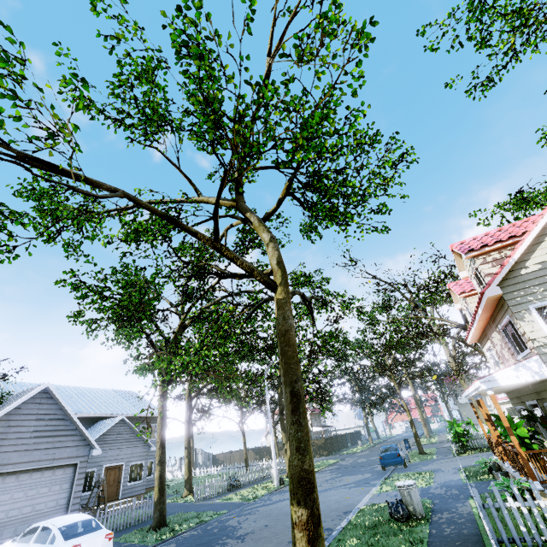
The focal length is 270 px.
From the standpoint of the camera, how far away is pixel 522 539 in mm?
5840

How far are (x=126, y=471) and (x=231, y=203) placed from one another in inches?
914

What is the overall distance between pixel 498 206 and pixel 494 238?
375 inches

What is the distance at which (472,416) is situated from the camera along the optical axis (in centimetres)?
5262

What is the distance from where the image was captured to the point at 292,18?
7.91 m

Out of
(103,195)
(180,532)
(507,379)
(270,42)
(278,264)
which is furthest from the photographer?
(180,532)

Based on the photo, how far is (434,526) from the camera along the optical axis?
795 cm

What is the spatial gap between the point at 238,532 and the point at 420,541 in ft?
22.8

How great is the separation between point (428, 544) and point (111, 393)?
3059 centimetres

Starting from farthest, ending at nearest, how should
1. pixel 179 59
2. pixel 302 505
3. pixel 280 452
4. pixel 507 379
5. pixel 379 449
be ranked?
1. pixel 280 452
2. pixel 379 449
3. pixel 507 379
4. pixel 179 59
5. pixel 302 505

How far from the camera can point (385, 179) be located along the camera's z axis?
34.7ft

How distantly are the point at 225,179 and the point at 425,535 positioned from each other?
10.8 m

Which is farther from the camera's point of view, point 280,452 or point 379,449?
point 280,452

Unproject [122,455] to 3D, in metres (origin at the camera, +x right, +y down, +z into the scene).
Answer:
(-11.62, 13.99, 21.06)

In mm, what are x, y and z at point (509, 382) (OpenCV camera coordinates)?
(7918, 3651, 9164)

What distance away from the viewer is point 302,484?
15.6ft

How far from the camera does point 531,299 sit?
976cm

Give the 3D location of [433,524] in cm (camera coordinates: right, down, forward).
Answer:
(473, 741, 808)

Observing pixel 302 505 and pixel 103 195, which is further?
pixel 103 195

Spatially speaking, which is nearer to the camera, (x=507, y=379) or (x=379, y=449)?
(x=507, y=379)

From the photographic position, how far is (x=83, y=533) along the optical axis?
9.02 meters

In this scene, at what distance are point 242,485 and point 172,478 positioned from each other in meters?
20.9

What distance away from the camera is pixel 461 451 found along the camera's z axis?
70.1 ft
